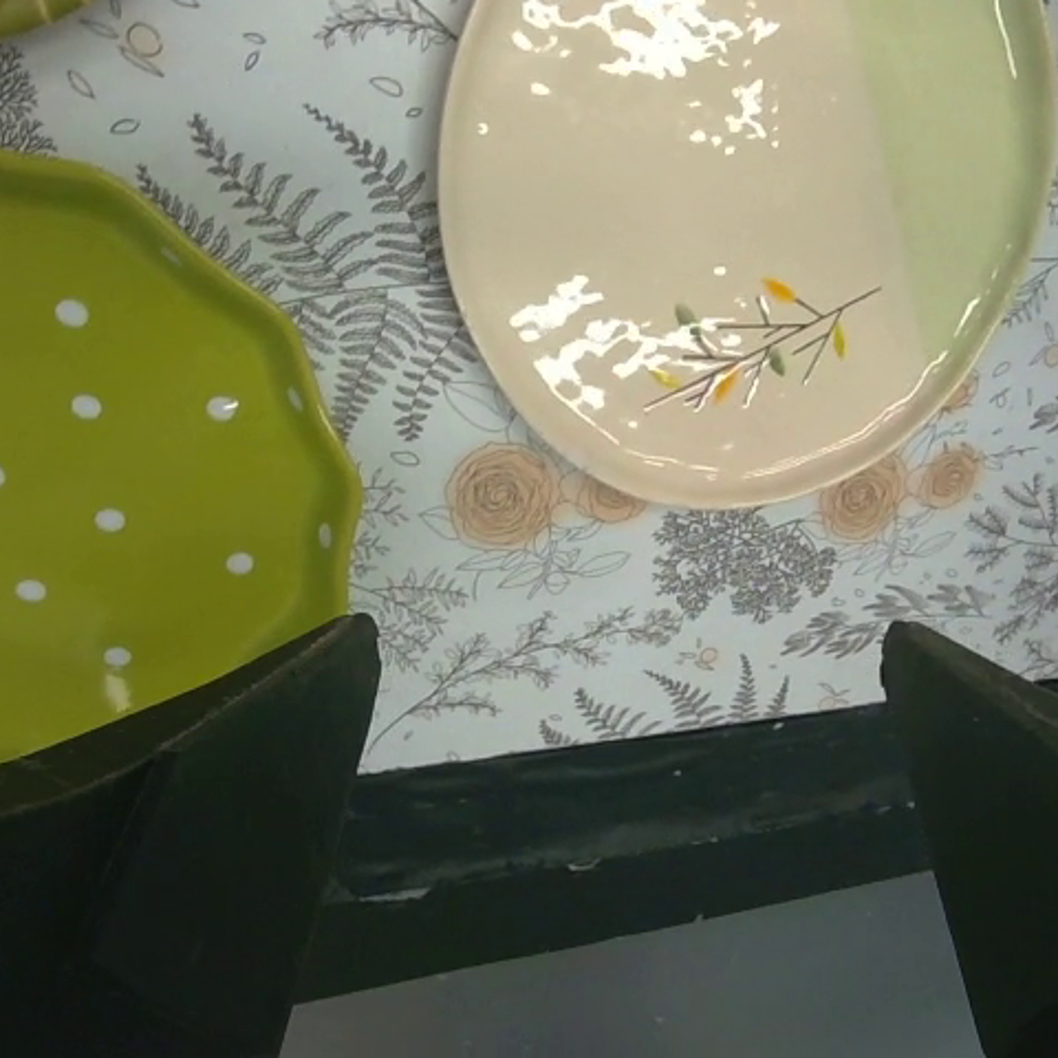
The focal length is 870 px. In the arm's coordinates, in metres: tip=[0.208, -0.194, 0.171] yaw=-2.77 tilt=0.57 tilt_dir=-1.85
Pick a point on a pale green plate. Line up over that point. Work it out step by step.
Pale green plate: at (157, 486)
Spot straight below the gripper: (460, 405)
Gap right in the picture ≈ -0.092 m
Gap up in the picture ≈ -0.013 m
Picture right, in the arm's axes = (cos(yaw), sin(yaw)) = (cos(-2.77), sin(-2.77)) = (-0.932, -0.363)
Picture up, in the arm's axes = (-sin(yaw), cos(yaw)) = (0.363, -0.932)
Move = gap right · picture right + gap up · picture up = -0.092 · (-0.932, -0.363) + (-0.013) · (0.363, -0.932) = (0.081, 0.046) m
Target = tip + move = (0.208, -0.194) + (0.081, 0.046) = (0.289, -0.148) m
Length of the move = √(0.081² + 0.046²) = 0.093 m
Lined up before the move (within 0.02 m)? 0.093 ≥ 0.02, so no
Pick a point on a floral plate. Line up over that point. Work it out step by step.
Floral plate: at (739, 230)
Spot straight below the gripper: (460, 405)
Gap right in the picture ≈ 0.091 m
Gap up in the picture ≈ 0.052 m
Picture right, in the arm's axes = (cos(yaw), sin(yaw)) = (cos(-2.77), sin(-2.77)) = (-0.932, -0.363)
Picture up, in the arm's axes = (-sin(yaw), cos(yaw)) = (0.363, -0.932)
Move = gap right · picture right + gap up · picture up = 0.091 · (-0.932, -0.363) + 0.052 · (0.363, -0.932) = (-0.066, -0.081) m
Target = tip + move = (0.208, -0.194) + (-0.066, -0.081) = (0.142, -0.275) m
Length of the move = √((-0.066)² + (-0.081)²) = 0.104 m
Lined up before the move (within 0.02 m)? 0.104 ≥ 0.02, so no
